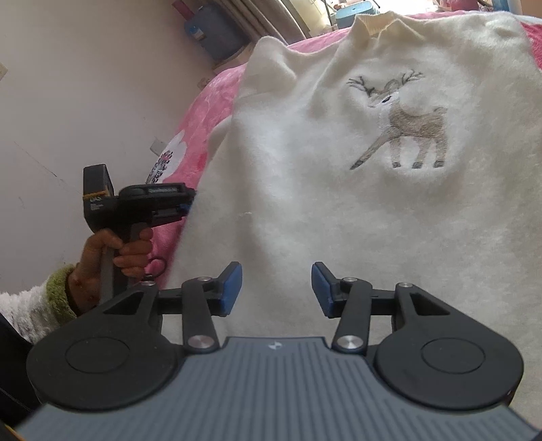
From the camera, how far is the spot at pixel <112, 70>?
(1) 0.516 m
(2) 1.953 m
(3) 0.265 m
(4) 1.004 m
4

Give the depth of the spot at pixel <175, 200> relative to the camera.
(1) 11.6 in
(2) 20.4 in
1

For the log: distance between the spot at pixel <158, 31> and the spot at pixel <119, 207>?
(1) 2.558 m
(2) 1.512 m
2

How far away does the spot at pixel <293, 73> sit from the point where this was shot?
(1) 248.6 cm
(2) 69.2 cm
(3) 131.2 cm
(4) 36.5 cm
4

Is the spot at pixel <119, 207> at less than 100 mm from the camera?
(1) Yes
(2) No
2

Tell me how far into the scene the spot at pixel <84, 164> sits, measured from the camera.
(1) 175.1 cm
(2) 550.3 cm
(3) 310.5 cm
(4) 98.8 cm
4

